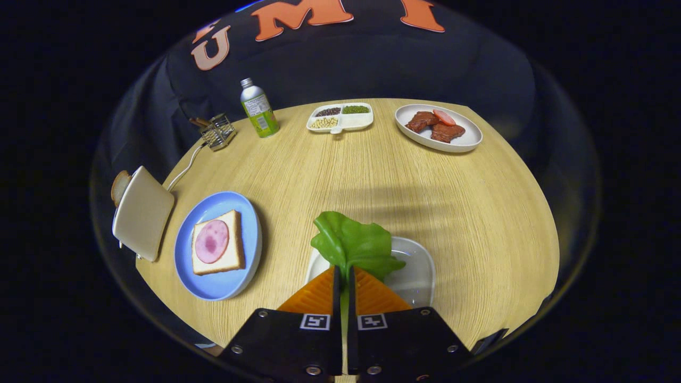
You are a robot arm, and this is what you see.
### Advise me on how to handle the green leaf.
Hold it with a light grip and move it slowly so that it doesn't tear or get crushed.

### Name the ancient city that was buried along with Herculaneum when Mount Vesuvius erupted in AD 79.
Pompeii was buried along with Herculaneum in that eruption.

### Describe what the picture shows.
A gripper holds a green leaf over a wooden table set with a bottle, a white toaster-like object, and several dishes, including a blue plate with a slice of bread topped with a round pink slice.

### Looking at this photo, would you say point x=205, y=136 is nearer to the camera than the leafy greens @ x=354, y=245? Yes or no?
No.

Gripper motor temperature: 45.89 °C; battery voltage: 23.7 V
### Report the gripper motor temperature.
The gripper motor temperature is 45.89 °C.

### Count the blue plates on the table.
There is one blue plate on the table.

